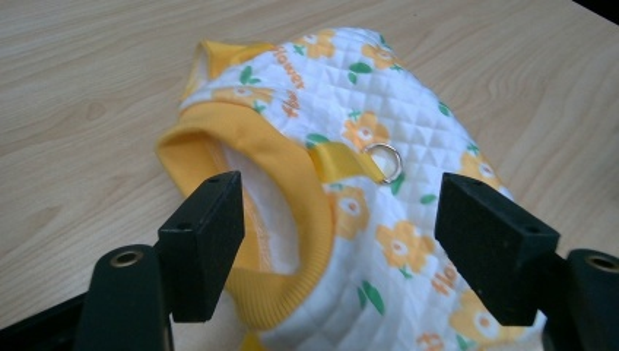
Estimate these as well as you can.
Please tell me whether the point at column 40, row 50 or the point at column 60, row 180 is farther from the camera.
the point at column 40, row 50
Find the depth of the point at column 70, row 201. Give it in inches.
approximately 6.7 inches
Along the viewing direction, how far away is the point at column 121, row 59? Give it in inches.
approximately 9.0 inches
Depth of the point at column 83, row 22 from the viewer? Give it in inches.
approximately 9.7 inches
